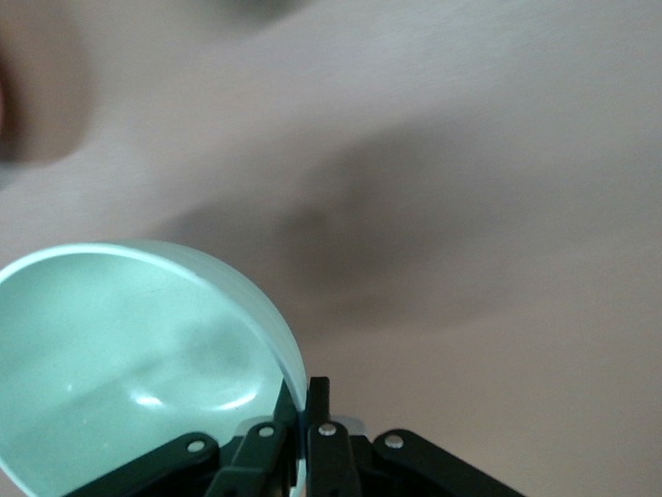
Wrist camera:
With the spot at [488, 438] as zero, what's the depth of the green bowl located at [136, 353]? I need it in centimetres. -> -10.9 centimeters.
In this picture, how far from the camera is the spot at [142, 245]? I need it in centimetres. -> 14.1 centimeters.
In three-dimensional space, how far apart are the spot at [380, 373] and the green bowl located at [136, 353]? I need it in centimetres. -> 16.8 centimeters.
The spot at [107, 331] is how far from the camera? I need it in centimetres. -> 18.6 centimeters.
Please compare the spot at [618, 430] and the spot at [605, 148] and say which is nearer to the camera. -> The spot at [605, 148].
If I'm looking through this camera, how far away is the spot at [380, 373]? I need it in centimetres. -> 29.3 centimeters.
